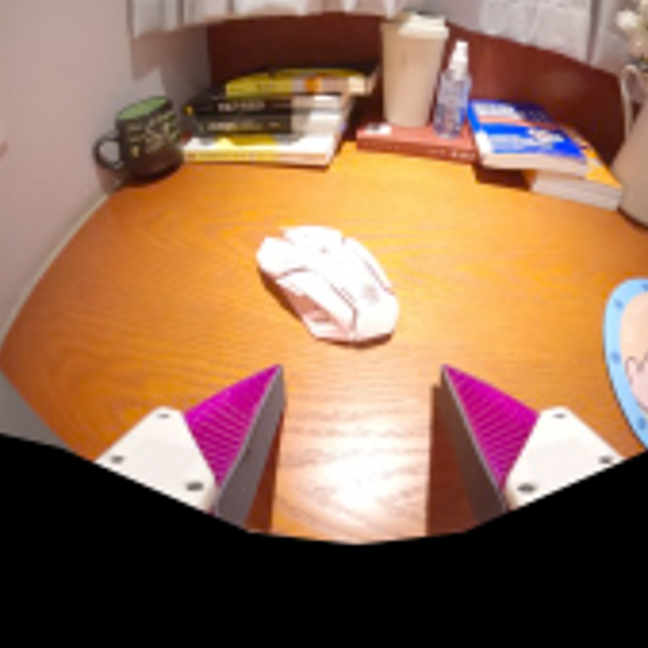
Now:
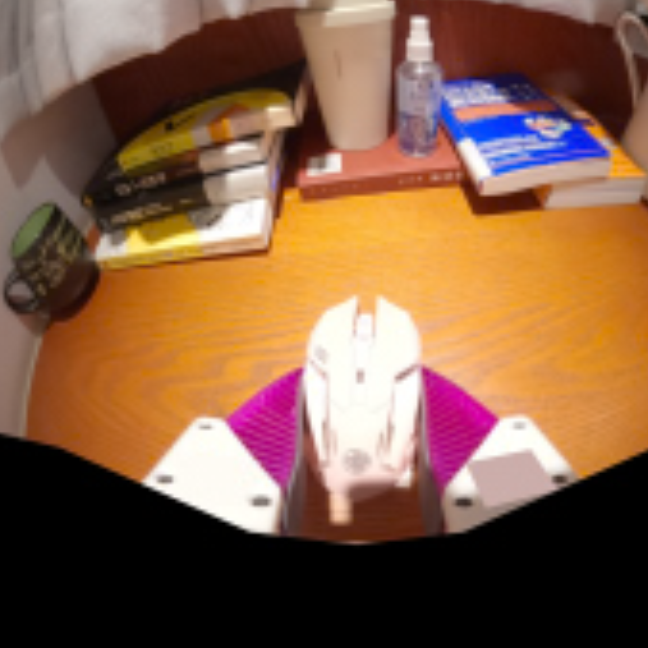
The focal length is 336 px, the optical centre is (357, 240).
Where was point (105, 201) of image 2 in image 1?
[206, 112]
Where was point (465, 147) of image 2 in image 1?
[479, 136]
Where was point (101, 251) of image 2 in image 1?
[191, 145]
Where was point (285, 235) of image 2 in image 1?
[340, 165]
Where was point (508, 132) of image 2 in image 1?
[512, 132]
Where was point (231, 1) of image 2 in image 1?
[347, 2]
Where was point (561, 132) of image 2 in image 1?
[553, 141]
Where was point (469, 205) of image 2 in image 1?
[474, 175]
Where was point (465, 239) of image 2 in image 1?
[466, 192]
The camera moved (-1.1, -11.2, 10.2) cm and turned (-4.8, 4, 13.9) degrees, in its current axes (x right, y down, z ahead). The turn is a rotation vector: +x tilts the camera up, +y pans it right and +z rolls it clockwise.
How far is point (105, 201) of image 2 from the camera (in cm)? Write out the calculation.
In image 1: (206, 112)
Lens distortion: too large to triangulate
Depth ≈ 28.8 cm
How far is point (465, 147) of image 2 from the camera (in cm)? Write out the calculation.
In image 1: (479, 136)
Lens distortion: too large to triangulate
Depth ≈ 29.4 cm
